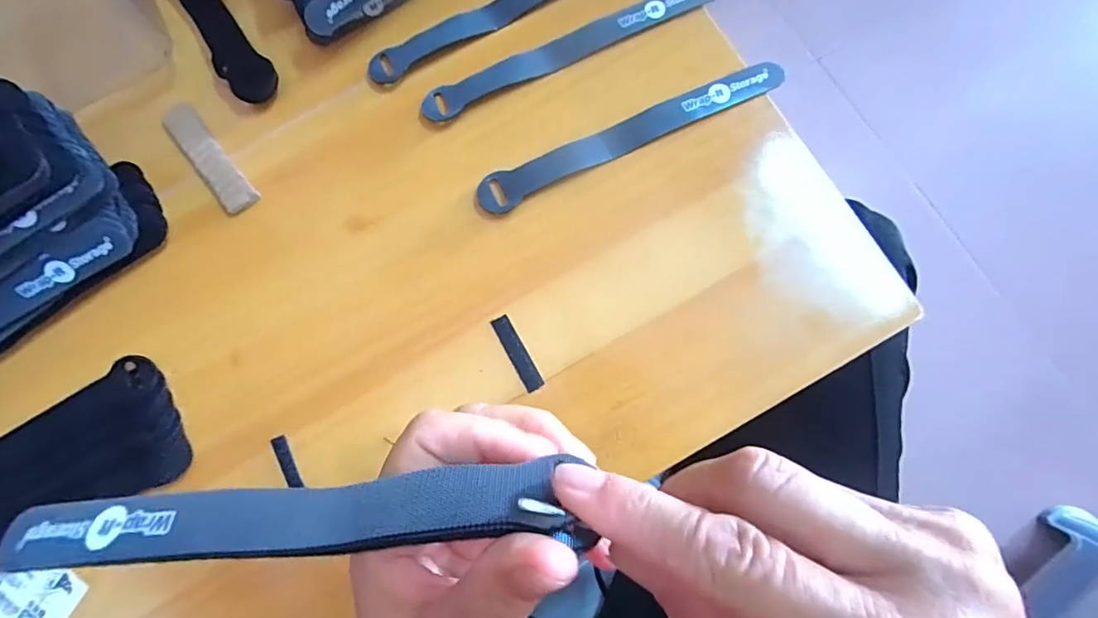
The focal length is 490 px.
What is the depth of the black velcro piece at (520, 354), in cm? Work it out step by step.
Edges: (497, 317), (537, 389)
Actual size ≈ 4.8 cm
Apparent size = √((537 - 497)² + (389 - 317)²) = 82 px
Distance = focal length · actual size / apparent size = 490 · 4.8 / 82 = 28.7 cm
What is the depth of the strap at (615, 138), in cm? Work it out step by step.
Edges: (477, 202), (778, 64)
Actual size ≈ 20.0 cm
Apparent size = √((778 - 477)² + (202 - 64)²) = 331 px
Distance = focal length · actual size / apparent size = 490 · 20.0 / 331 = 29.6 cm
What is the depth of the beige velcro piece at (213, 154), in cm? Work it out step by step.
Edges: (170, 108), (247, 209)
Actual size ≈ 8.0 cm
Apparent size = √((247 - 170)² + (209 - 108)²) = 127 px
Distance = focal length · actual size / apparent size = 490 · 8.0 / 127 = 30.9 cm
